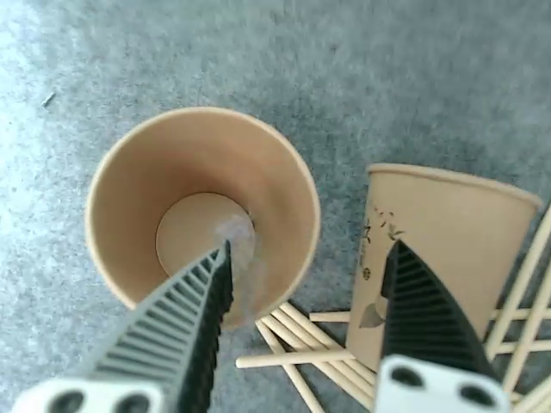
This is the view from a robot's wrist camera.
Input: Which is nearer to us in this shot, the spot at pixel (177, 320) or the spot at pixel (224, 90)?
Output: spot at pixel (177, 320)
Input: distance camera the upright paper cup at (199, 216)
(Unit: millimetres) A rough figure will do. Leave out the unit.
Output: 199
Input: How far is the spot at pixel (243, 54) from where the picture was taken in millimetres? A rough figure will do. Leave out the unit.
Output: 210
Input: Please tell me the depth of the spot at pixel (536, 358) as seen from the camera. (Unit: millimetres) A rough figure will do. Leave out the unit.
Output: 204
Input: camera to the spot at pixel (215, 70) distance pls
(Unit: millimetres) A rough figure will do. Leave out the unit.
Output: 208
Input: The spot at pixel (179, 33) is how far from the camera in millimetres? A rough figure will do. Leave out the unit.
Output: 208
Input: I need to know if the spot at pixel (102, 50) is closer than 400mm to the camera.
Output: yes
